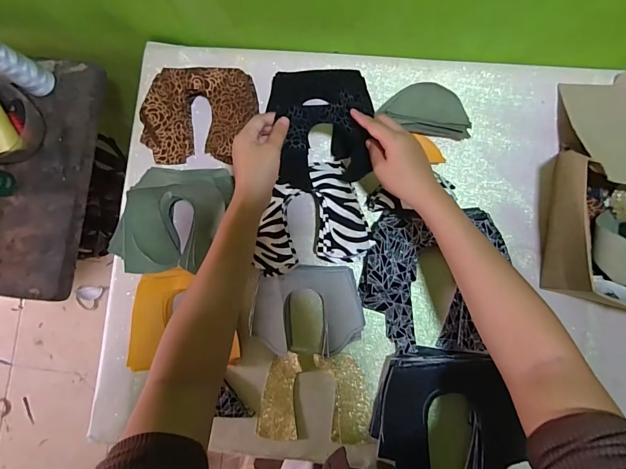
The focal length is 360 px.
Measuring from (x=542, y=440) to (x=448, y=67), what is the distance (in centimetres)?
48.3

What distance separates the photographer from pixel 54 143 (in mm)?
582

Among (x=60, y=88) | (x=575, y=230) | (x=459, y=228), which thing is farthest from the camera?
(x=60, y=88)

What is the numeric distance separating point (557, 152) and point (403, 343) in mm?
350

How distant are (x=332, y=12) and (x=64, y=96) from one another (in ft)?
1.440

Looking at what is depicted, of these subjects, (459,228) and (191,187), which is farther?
(191,187)

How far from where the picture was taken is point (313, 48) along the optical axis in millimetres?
567

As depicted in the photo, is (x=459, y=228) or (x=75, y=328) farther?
(x=75, y=328)

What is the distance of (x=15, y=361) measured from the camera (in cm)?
126.4

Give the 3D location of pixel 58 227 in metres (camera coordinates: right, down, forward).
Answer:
(-0.406, -0.010, 0.572)

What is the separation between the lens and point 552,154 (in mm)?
519

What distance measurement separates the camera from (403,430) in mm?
498

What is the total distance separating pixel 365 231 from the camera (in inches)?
19.24

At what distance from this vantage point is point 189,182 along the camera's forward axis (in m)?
0.491

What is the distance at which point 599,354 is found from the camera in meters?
0.495

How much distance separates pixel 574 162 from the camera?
0.442 meters

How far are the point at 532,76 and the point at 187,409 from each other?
2.002ft

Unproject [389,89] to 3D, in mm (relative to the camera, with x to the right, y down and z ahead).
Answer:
(114, -218, 541)

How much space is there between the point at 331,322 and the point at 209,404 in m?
0.212

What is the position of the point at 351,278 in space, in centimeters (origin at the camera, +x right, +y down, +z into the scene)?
(5.4, 6.2, 51.0)

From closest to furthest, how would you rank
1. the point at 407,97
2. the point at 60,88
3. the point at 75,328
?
the point at 407,97, the point at 60,88, the point at 75,328

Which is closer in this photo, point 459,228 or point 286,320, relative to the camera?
point 459,228

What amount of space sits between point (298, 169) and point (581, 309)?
433mm
